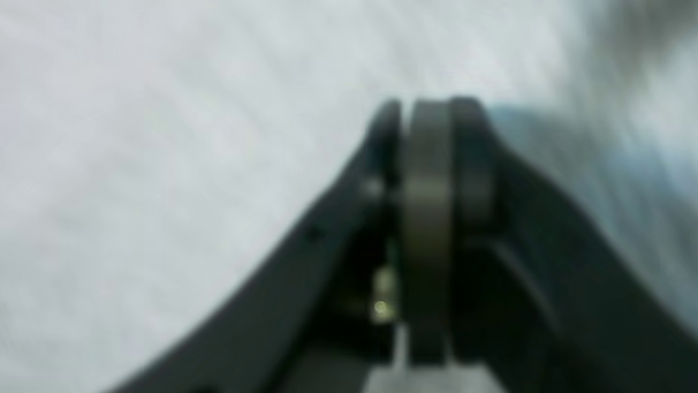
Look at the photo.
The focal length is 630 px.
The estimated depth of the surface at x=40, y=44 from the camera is 17 cm.
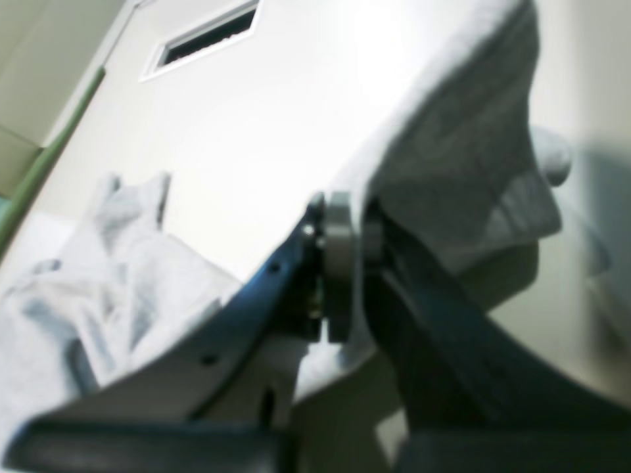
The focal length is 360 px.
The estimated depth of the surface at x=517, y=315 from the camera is 17 cm.
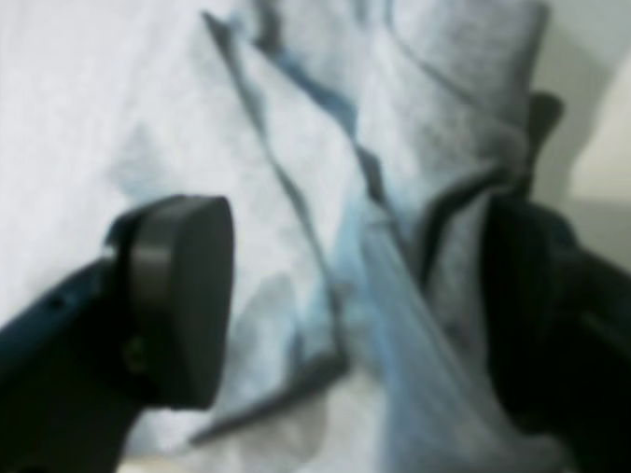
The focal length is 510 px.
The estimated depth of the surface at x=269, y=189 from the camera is 13 cm.
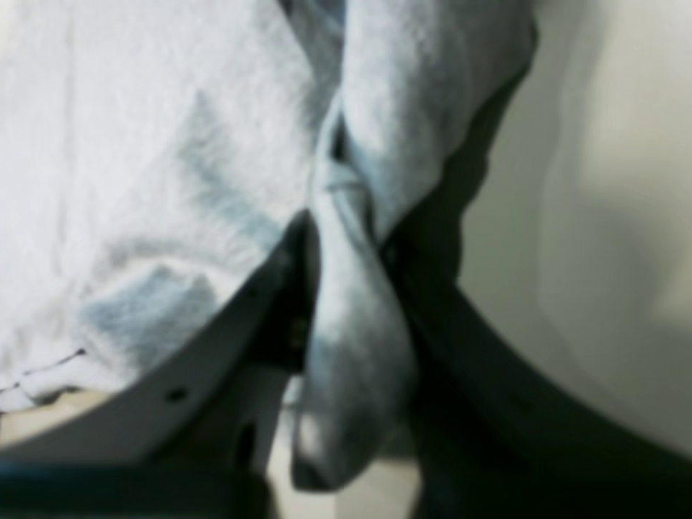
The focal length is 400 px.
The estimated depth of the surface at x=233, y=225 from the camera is 15 cm.
